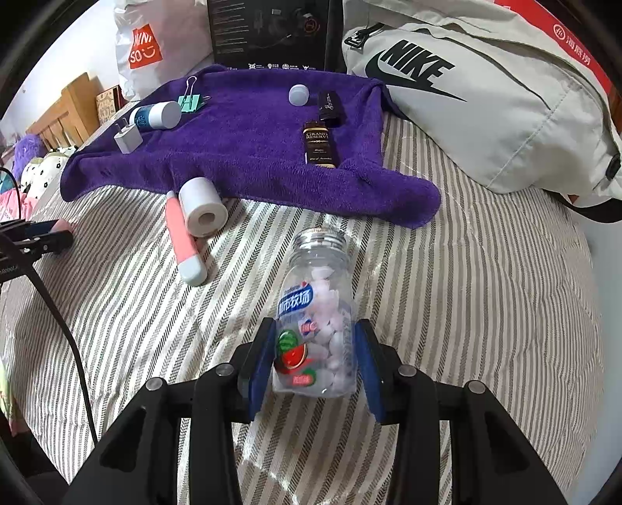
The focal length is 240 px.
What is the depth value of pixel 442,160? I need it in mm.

About 209 mm from the camera.

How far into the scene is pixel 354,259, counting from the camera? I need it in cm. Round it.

Roughly 15 cm.

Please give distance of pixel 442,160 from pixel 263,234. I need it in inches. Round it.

Best guess: 8 in.

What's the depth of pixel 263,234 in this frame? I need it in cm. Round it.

Around 15 cm.

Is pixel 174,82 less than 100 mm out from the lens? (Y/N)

N

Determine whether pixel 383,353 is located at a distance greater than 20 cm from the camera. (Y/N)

N

